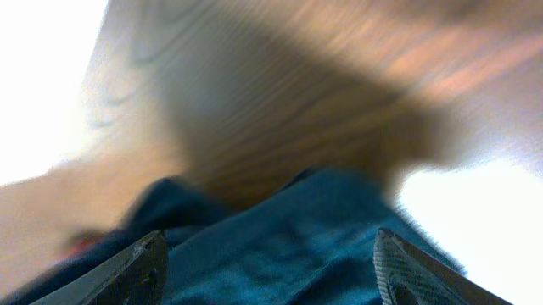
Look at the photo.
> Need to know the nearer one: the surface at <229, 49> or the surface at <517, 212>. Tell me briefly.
The surface at <517, 212> is closer.
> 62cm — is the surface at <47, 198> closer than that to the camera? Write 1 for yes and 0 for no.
0
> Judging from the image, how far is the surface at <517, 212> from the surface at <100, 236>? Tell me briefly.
My estimate is 72.2cm.
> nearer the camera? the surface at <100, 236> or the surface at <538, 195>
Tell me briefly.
The surface at <538, 195> is closer.
